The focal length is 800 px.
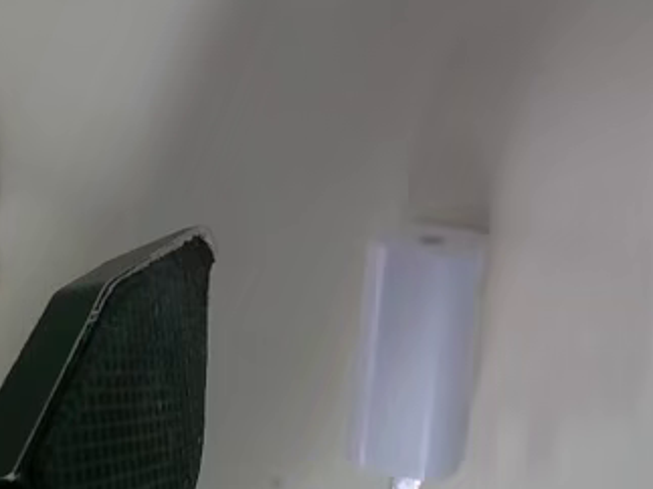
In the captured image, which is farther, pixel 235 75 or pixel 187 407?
pixel 235 75

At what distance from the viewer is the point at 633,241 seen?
16.4 cm

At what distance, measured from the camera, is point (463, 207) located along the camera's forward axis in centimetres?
17.2

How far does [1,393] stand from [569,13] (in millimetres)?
137

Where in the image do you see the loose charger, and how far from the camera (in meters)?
(419, 354), 0.166 meters

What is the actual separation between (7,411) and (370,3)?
0.420 feet

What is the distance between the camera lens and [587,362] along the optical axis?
168 millimetres

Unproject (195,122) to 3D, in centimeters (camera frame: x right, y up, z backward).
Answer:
(-3.0, 2.8, -18.4)

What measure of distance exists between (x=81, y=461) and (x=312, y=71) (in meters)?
0.121

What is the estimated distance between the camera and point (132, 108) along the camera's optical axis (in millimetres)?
188

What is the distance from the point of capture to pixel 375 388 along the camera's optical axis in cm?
17.0

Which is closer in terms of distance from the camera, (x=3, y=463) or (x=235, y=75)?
(x=3, y=463)

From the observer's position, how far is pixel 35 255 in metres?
0.197

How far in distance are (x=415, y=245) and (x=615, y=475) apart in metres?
0.065

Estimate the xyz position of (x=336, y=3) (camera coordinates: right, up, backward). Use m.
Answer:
(0.002, 0.054, -0.174)

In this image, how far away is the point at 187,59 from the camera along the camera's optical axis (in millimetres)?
183

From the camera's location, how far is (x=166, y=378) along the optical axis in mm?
89

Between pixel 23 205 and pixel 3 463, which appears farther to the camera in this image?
pixel 23 205
